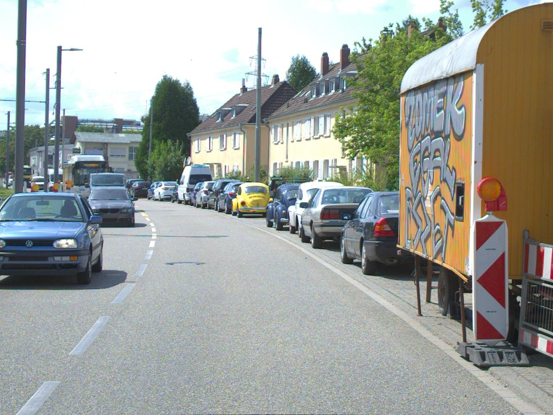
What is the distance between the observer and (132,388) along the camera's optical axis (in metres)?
8.79

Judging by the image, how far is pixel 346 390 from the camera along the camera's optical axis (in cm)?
876

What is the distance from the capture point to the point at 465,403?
8.41 m

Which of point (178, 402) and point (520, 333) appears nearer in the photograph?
point (178, 402)

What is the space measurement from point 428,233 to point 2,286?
278 inches

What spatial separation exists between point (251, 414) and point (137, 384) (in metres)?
1.43

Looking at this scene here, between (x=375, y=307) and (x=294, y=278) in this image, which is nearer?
(x=375, y=307)

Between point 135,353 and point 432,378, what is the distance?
2742mm

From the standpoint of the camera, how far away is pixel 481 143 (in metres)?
10.3

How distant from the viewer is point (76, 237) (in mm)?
17917

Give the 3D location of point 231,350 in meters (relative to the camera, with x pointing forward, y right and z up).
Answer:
(10.85, -0.41, -1.30)

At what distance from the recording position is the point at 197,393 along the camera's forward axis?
8.56 meters

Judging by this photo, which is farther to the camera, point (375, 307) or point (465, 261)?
point (375, 307)

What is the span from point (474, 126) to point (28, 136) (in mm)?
28476

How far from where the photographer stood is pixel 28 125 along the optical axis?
37287 millimetres

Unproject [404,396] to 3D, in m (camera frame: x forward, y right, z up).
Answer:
(8.67, 0.94, -1.37)

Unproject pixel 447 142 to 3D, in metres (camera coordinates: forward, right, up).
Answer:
(11.88, 1.71, 0.64)

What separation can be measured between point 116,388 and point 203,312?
5034 mm

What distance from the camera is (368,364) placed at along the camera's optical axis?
394 inches

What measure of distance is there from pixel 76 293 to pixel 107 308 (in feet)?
6.38

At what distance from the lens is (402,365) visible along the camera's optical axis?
9944 mm

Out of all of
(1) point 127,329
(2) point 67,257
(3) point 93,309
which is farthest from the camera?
(2) point 67,257

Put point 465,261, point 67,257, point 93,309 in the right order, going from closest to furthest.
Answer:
1. point 465,261
2. point 93,309
3. point 67,257
